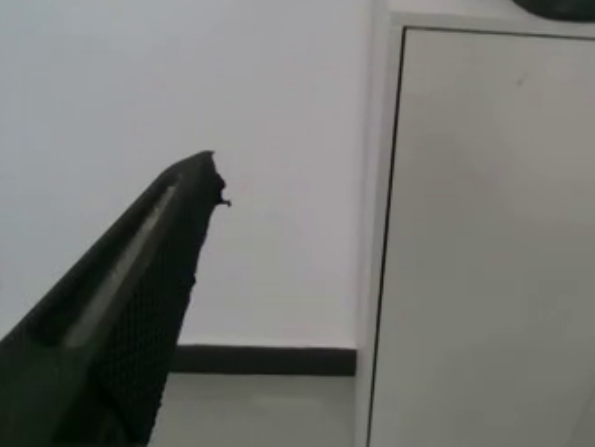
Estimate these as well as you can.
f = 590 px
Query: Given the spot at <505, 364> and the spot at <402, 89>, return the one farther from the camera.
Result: spot at <505, 364>
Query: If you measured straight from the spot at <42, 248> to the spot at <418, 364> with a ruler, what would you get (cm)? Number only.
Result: 52.8
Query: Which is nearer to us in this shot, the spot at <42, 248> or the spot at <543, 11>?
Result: spot at <543, 11>
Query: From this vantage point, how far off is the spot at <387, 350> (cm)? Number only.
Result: 54.0
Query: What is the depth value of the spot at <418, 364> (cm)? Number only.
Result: 55.4
